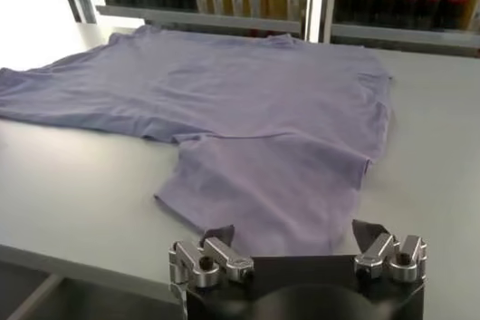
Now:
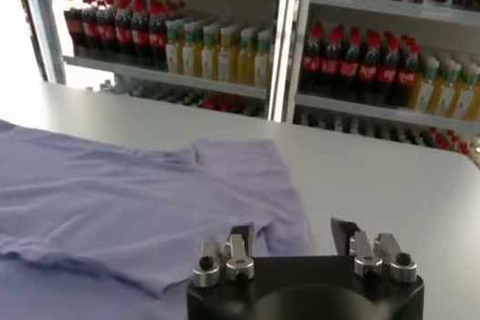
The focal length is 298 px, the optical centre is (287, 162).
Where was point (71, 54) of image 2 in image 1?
[102, 3]
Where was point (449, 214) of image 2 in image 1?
out of view
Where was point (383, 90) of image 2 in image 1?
[431, 10]
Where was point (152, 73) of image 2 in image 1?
[182, 16]
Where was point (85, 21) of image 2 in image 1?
out of view
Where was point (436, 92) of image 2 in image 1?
out of view
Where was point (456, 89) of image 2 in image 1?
out of view
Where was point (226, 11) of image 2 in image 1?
out of view
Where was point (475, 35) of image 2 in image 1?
out of view
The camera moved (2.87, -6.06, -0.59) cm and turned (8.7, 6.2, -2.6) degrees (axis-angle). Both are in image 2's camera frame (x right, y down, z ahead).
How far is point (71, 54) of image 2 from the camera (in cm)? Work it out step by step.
In image 1: (102, 3)
Lens distortion: small
Corrected for the turn = (102, 3) rotated by (-8.7, -6.2, 2.6) degrees = (76, 39)
Disparity in y = 39 - 54 = -15 px
Pixels from centre = 39 - 162 = -123 px
Depth = (focal length × move down - pixels from centre × move ahead) / disparity = (298 × (-6.06) - (-123) × (-0.59)) / (-15) = (-1805.88 - 72.57) / (-15) = -1878.45 / (-15) = 125.2 cm
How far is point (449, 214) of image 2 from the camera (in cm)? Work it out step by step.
In image 1: out of view, so can't triangulate
Estimated depth ≈ 44.3 cm
